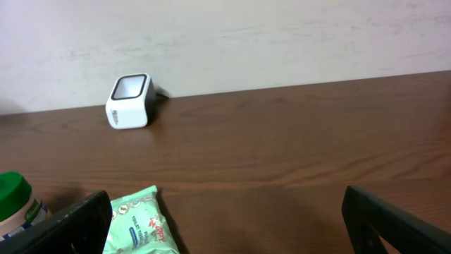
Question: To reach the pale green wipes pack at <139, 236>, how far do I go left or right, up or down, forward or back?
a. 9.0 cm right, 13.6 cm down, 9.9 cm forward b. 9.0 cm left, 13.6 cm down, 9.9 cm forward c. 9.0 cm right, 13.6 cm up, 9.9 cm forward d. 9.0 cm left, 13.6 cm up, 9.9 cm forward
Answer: b

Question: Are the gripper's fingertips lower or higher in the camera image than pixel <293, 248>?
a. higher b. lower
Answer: a

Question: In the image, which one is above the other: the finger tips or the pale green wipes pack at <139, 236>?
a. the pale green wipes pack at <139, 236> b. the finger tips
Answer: b

